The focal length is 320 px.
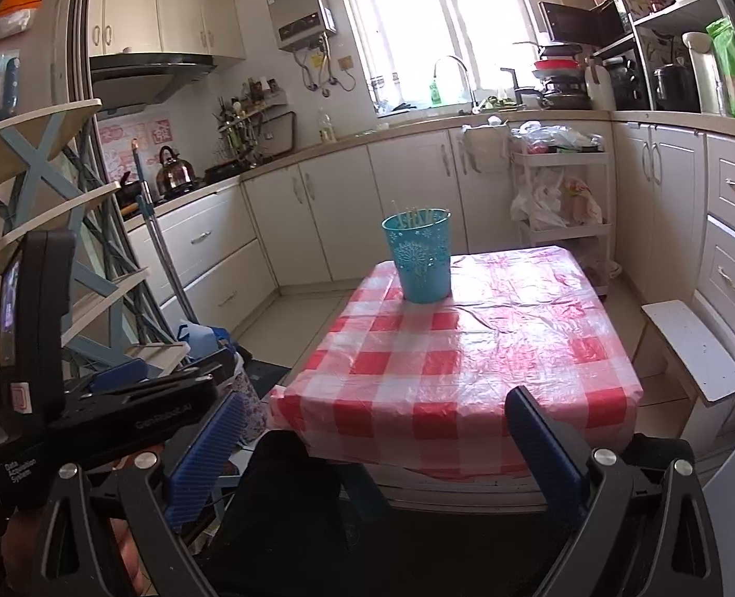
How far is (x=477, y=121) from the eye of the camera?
1.11 m

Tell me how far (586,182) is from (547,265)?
79.2cm

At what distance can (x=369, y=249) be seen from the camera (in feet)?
5.32

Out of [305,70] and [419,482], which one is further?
[305,70]

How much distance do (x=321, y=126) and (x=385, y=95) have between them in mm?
449

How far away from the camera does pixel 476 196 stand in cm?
130.9

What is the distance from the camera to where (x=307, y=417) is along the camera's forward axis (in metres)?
0.44

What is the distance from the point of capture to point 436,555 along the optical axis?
0.51 meters

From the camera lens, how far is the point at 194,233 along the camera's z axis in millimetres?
1321

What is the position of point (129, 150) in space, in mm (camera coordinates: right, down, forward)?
(-1426, -885, 1362)

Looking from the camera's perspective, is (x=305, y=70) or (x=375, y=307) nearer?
(x=375, y=307)

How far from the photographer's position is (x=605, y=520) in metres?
0.04

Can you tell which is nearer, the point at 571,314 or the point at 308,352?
the point at 571,314

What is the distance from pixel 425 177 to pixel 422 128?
225 millimetres

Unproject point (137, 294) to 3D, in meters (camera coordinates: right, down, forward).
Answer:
(-0.457, -0.009, 0.515)

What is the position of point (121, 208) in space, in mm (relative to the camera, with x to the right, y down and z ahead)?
(-1109, -408, 1084)

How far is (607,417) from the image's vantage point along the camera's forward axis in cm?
28.7

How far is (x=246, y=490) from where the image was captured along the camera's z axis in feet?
1.17

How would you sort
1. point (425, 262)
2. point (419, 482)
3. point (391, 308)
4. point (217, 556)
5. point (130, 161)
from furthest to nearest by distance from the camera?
point (130, 161)
point (419, 482)
point (391, 308)
point (425, 262)
point (217, 556)

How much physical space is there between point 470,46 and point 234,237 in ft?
5.86

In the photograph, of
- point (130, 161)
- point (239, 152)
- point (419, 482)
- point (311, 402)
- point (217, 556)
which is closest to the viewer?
point (217, 556)

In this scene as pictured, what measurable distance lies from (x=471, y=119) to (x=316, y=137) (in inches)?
43.96

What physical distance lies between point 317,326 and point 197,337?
0.71m
